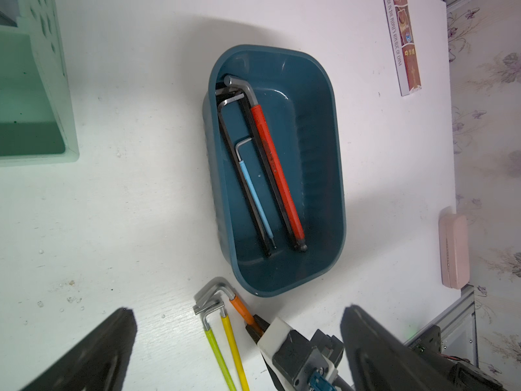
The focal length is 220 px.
Should the end effector go left or right so it's aligned with the storage box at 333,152? Reply in plain English.
Right!

Relative to the hand, does the red-sleeved key at 276,169 fall on the left or right? Reply in plain English.
Right!

Side offset from my fingertips to the pale-blue-sleeved key at 254,193? Reply in plain English.
From here, 0.8 inches right.

